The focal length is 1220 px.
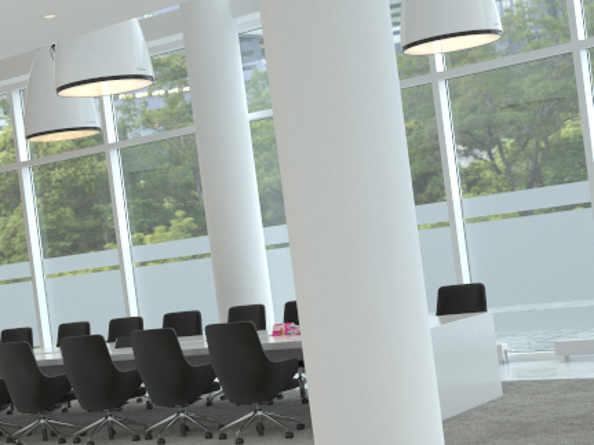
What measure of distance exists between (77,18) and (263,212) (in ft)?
24.9

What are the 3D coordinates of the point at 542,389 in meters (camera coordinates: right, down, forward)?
(2.09, 1.44, 10.77)

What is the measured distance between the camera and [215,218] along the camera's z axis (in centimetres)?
1441

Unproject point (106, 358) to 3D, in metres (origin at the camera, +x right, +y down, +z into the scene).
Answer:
(-1.61, 1.16, 10.26)

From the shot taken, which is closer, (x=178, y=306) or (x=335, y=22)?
(x=335, y=22)

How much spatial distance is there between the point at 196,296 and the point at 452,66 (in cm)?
447

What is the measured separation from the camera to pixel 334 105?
6084mm

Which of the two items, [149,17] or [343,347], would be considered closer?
[343,347]

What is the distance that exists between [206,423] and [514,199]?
446 centimetres

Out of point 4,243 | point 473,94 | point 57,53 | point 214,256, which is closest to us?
point 57,53

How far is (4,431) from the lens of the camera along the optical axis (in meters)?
11.2

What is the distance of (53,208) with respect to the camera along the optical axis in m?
16.9

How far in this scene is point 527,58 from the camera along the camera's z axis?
42.8ft

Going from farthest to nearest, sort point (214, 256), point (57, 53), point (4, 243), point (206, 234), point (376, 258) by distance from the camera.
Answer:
point (4, 243) > point (206, 234) > point (214, 256) > point (57, 53) > point (376, 258)

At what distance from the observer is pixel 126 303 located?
16.1m

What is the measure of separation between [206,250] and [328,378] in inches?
378

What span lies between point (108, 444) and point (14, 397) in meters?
1.12

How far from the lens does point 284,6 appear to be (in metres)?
6.17

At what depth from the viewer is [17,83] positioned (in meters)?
16.9

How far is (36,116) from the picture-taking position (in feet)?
43.8

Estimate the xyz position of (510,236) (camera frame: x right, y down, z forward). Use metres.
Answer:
(2.27, 0.16, 13.44)

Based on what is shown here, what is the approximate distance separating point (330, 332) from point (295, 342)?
3.82 m
